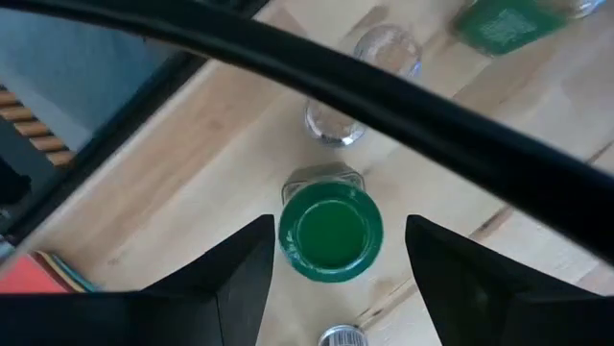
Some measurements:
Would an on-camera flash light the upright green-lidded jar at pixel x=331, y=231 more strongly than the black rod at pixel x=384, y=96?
No.

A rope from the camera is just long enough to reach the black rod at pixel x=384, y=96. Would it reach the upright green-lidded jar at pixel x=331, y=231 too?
No.

